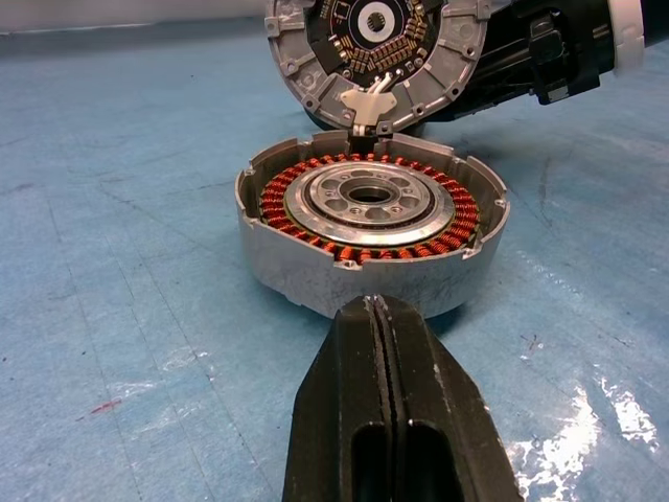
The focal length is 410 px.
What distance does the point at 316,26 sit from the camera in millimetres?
168

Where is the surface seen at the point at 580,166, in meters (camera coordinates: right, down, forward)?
(0.137, -0.049, 0.227)

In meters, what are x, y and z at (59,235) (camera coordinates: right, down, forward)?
(-0.111, -0.008, 0.164)

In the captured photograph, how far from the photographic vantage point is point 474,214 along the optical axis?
13.8cm

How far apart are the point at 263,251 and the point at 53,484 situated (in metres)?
0.075

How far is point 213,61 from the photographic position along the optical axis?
14.36 inches

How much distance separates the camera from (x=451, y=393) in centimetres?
6.7

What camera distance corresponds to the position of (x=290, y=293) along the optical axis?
12.6 cm

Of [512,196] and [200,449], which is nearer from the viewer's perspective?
[200,449]

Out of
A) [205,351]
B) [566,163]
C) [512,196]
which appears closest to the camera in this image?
[205,351]

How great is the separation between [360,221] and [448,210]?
0.105 ft

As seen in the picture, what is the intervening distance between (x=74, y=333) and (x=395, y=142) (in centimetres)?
13.7

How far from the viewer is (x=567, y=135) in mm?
260

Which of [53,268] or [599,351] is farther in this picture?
[53,268]

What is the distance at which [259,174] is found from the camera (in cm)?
15.4

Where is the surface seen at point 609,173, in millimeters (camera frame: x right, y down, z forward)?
(150, -45, 223)

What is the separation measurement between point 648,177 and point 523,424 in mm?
185

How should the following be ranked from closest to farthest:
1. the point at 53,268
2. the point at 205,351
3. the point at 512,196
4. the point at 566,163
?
the point at 205,351 → the point at 53,268 → the point at 512,196 → the point at 566,163

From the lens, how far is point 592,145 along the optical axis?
0.249m

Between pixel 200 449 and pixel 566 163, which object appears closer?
pixel 200 449

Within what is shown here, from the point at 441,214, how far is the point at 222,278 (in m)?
0.080

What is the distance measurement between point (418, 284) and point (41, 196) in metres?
0.177

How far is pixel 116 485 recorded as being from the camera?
94 millimetres
